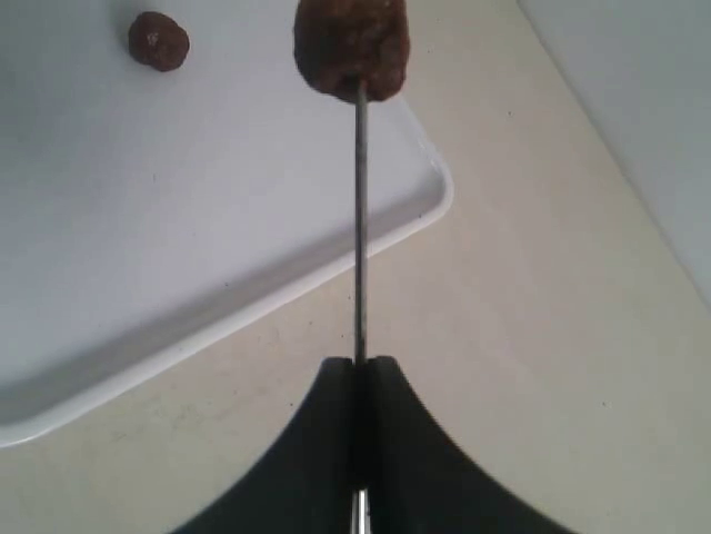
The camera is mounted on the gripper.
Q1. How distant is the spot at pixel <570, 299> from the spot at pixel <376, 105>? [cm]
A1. 16.6 centimetres.

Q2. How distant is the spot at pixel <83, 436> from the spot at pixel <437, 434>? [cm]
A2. 14.3 centimetres.

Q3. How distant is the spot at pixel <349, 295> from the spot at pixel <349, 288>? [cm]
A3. 0.3 centimetres.

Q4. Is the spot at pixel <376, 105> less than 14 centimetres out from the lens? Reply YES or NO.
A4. NO.

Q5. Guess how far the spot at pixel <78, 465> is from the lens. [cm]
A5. 17.7 centimetres.

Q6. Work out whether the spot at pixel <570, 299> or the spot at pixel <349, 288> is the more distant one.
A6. The spot at pixel <570, 299>.

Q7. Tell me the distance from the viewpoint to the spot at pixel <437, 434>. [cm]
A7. 8.5 centimetres.

